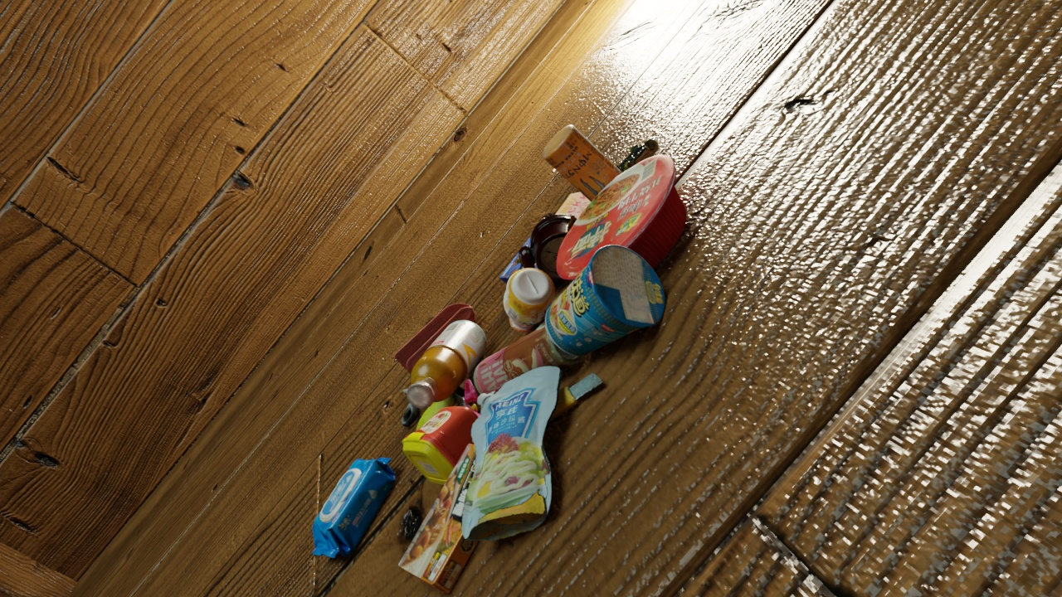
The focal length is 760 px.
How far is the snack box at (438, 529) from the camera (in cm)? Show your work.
Opposite edges: (474, 448), (403, 570)
True size across the view: about 15.2 cm
Size in the image = sqrt((474 - 403)^2 + (570 - 448)^2) = 141 px
Distance = focal length * true size / size in the image = 760 * 15.2 / 141 = 81.9 cm
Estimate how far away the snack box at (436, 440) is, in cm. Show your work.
Opposite edges: (470, 407), (424, 477)
True size across the view: about 10.1 cm
Size in the image = sqrt((470 - 424)^2 + (477 - 407)^2) = 84 px
Distance = focal length * true size / size in the image = 760 * 10.1 / 84 = 91.4 cm
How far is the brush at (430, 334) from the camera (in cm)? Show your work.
Opposite edges: (398, 362), (471, 306)
True size across the view: about 14.9 cm
Size in the image = sqrt((471 - 398)^2 + (362 - 306)^2) = 92 px
Distance = focal length * true size / size in the image = 760 * 14.9 / 92 = 123.1 cm
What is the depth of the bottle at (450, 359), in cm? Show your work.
Opposite edges: (477, 324), (412, 405)
True size across the view: about 14.4 cm
Size in the image = sqrt((477 - 412)^2 + (405 - 324)^2) = 104 px
Distance = focal length * true size / size in the image = 760 * 14.4 / 104 = 105.2 cm
